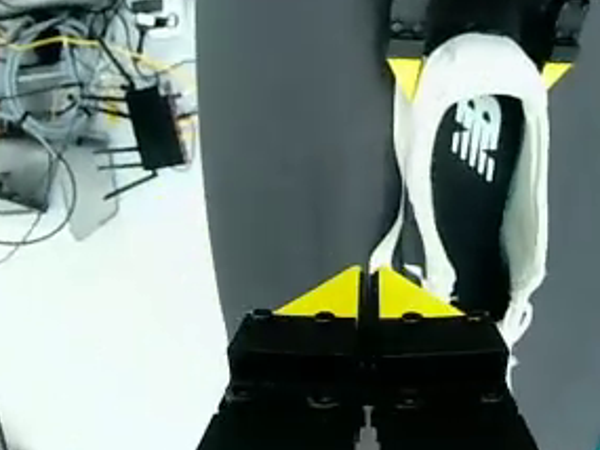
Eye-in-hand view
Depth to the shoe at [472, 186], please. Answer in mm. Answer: Approximately 274 millimetres.
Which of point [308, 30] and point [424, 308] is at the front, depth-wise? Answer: Point [424, 308].
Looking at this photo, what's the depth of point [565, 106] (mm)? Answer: Approximately 272 millimetres.
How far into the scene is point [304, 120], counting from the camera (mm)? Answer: Approximately 312 millimetres.
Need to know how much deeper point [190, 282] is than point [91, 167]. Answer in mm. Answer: Approximately 375 millimetres.
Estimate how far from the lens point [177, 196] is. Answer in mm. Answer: Approximately 1208 millimetres.
